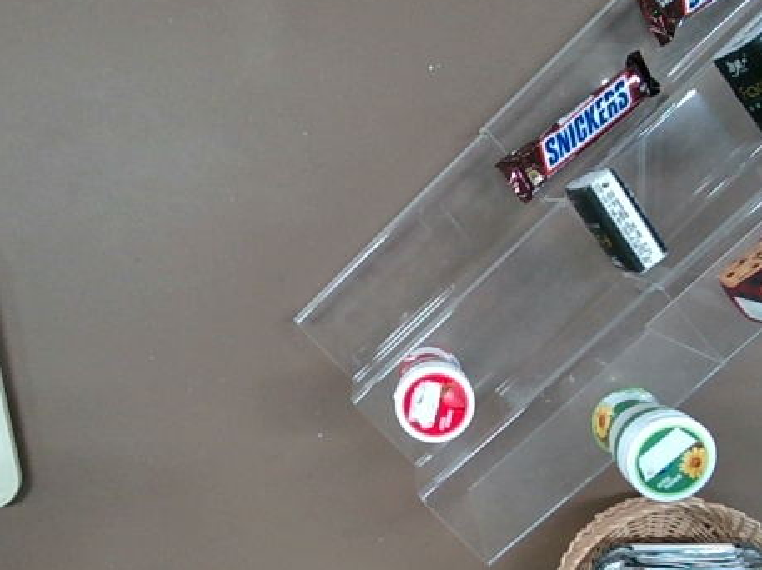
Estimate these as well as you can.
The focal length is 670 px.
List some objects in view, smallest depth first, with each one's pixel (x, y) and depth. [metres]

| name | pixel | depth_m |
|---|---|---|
| white round object | [664, 454] | 0.368 |
| chocolate candy bar | [611, 212] | 0.403 |
| white round object | [434, 400] | 0.409 |
| chocolate candy bar | [529, 167] | 0.481 |

